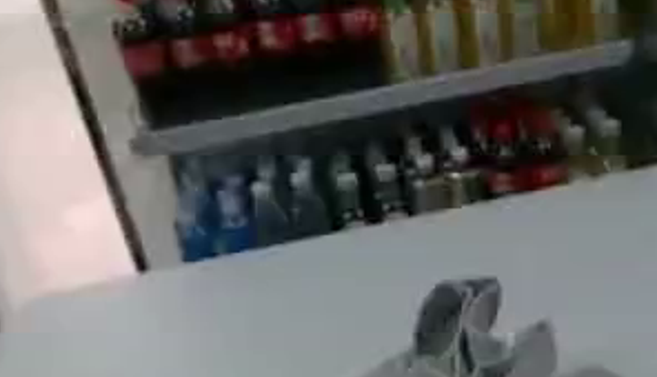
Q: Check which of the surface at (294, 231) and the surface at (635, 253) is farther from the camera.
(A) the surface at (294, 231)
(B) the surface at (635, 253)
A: (A) the surface at (294, 231)
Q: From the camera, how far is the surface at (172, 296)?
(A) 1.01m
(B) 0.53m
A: (B) 0.53m
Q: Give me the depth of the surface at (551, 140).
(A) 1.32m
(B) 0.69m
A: (A) 1.32m
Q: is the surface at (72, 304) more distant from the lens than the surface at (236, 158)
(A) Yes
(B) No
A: (B) No
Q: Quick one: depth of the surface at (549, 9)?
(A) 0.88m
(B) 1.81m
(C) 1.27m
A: (C) 1.27m
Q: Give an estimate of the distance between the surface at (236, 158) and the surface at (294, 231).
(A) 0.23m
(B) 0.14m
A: (A) 0.23m
